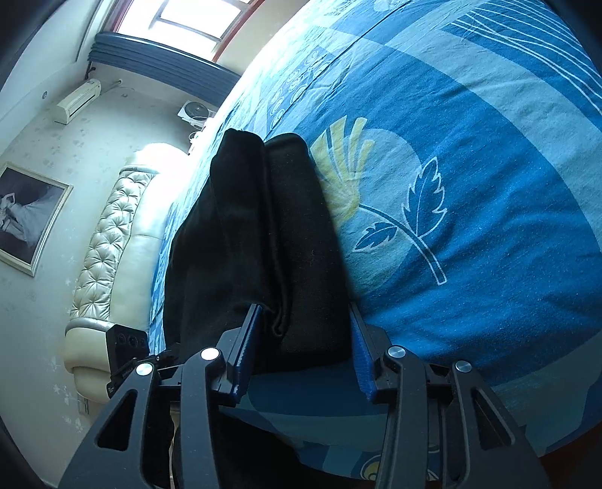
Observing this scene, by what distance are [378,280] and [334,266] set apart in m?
0.02

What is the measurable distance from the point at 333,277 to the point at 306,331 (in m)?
0.03

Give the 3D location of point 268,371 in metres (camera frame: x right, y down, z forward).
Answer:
(-0.023, 0.079, 0.135)

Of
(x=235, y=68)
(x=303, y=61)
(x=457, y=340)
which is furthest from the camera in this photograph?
(x=235, y=68)

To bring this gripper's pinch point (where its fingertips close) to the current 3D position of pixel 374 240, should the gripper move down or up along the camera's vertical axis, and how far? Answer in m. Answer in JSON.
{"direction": "up", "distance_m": 0.042}

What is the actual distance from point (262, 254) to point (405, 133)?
104 mm

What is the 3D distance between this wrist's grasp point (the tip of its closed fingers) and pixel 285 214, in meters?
0.06

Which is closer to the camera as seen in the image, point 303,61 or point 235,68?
point 303,61

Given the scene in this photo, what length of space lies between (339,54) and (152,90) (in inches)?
134.78

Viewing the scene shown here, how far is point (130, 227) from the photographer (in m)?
1.22

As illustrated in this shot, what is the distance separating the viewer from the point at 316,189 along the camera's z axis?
0.458 ft

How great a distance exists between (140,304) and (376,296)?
1.37 metres

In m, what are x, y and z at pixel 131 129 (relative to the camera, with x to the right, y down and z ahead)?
(-1.952, -1.375, 1.777)

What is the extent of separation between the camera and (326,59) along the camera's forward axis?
220 millimetres

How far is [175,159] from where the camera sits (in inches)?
66.20

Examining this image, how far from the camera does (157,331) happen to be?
0.75 meters

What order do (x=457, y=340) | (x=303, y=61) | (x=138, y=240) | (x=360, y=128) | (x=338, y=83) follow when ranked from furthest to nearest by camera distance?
(x=138, y=240)
(x=303, y=61)
(x=338, y=83)
(x=360, y=128)
(x=457, y=340)

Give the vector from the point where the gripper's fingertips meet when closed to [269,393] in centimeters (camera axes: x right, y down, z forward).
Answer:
(-2.5, 6.1, 0.6)

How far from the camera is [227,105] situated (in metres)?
0.95

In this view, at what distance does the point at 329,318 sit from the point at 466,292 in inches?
2.36

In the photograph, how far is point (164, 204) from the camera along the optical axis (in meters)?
1.43

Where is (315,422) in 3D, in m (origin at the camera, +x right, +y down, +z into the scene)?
(0.006, 0.090, 0.097)

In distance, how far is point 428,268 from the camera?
8.5 centimetres

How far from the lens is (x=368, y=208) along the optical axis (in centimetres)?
11.9

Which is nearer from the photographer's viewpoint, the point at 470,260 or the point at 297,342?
the point at 470,260

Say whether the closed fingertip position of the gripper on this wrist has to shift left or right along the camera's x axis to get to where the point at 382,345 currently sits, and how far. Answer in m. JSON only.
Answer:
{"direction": "right", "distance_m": 0.027}

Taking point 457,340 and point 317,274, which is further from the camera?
point 317,274
